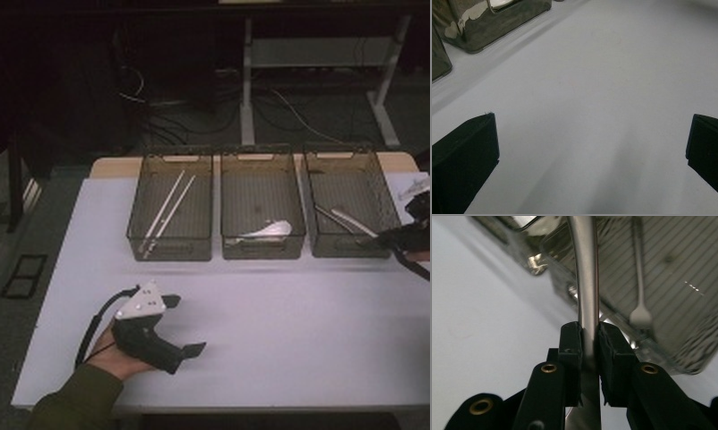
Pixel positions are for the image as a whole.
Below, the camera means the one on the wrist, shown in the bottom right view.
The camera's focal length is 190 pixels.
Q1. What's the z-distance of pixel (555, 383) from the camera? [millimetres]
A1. 62

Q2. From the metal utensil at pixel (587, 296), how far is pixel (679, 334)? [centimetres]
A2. 16.6

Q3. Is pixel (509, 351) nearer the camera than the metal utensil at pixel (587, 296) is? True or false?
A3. False.

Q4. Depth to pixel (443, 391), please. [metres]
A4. 0.201

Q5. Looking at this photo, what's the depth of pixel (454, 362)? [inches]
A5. 8.3

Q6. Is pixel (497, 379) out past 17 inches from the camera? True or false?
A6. False.

